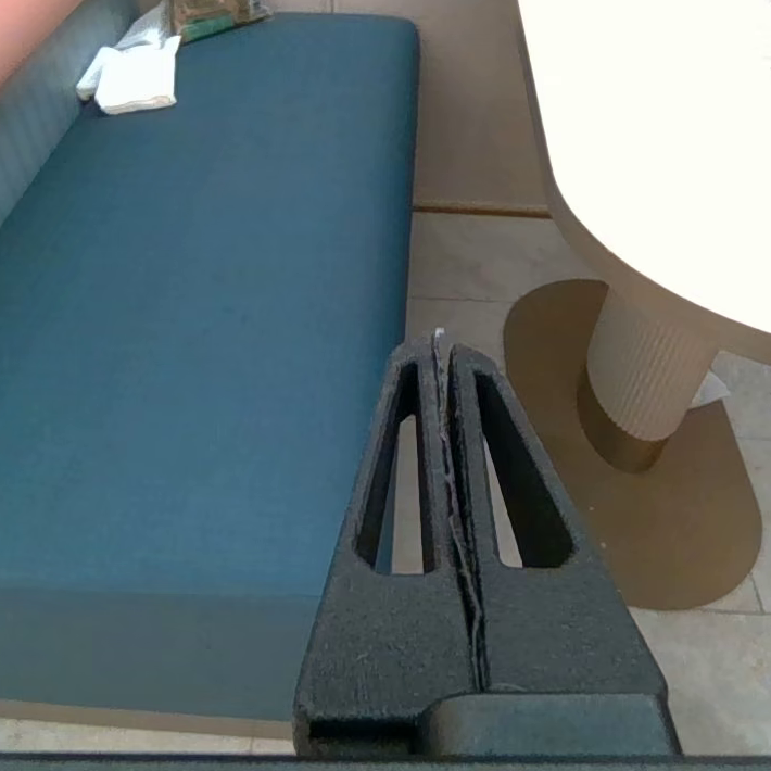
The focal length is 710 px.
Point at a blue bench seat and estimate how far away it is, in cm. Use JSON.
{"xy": [163, 315], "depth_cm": 79.1}
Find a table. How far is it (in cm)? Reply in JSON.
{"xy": [760, 152], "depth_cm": 46.7}
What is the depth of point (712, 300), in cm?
36.5
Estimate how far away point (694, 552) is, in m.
1.097
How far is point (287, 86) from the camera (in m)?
1.143
